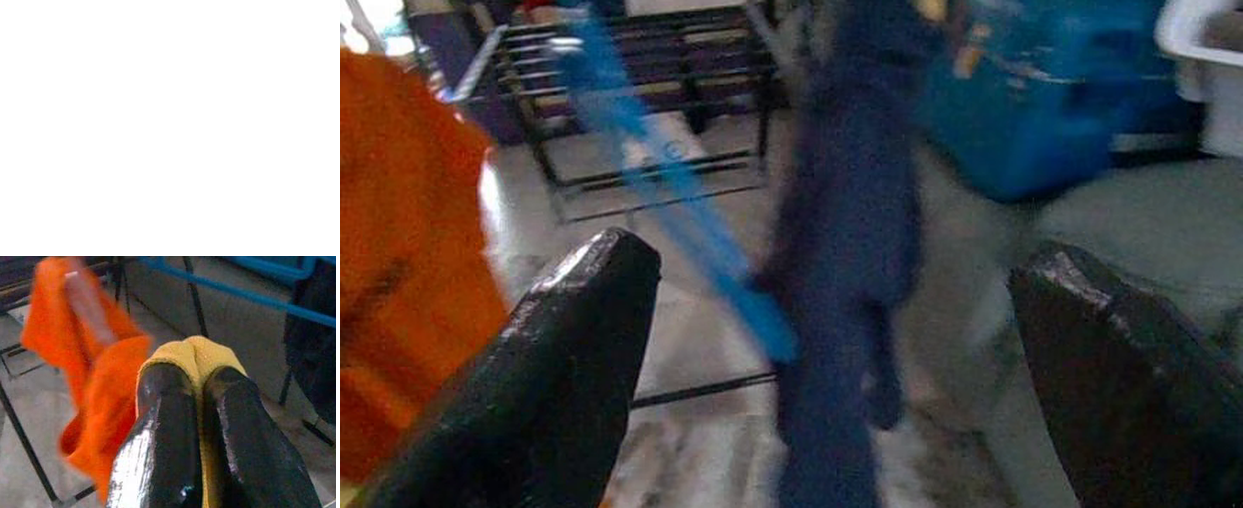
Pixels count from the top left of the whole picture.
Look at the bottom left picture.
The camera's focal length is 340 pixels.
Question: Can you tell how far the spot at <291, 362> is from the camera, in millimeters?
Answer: 524 millimeters, roughly.

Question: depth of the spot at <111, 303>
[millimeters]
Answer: 275 millimeters from the camera.

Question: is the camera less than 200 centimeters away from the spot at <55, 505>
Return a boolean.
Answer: true

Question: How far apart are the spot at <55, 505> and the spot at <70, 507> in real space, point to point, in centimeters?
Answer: Around 4.1 centimeters.

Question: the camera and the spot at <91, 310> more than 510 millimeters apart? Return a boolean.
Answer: false

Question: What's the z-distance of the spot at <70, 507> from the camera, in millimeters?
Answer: About 888 millimeters from the camera.

